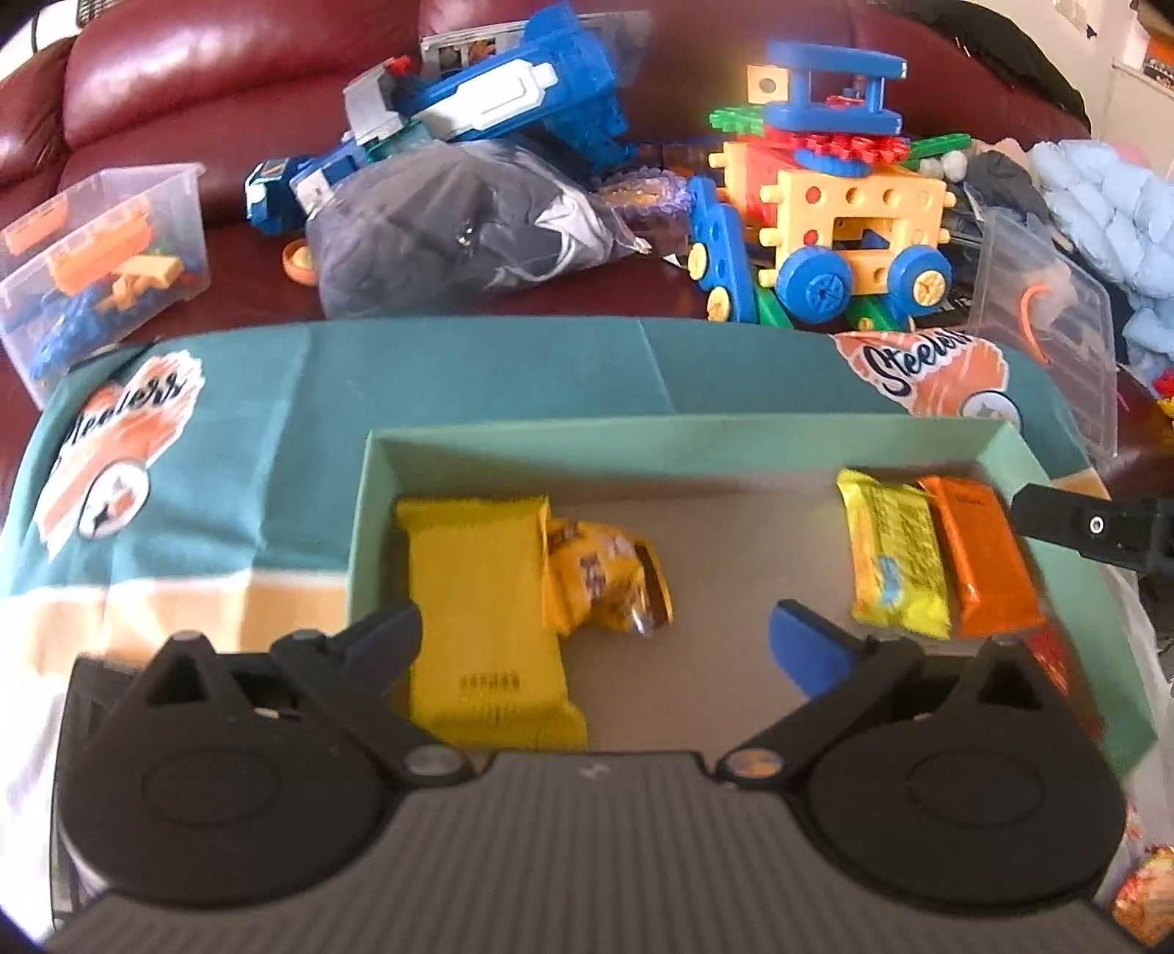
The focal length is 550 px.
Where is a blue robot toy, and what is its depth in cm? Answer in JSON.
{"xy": [478, 125], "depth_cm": 48.8}
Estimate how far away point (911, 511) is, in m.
0.27
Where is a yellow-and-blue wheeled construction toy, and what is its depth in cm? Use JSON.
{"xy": [844, 221], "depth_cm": 42.3}
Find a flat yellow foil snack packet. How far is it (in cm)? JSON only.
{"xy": [485, 613], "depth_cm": 20.6}
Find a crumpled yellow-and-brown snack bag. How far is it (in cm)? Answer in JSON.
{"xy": [606, 580], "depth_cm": 21.1}
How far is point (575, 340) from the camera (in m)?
0.35
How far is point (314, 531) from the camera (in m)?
0.24
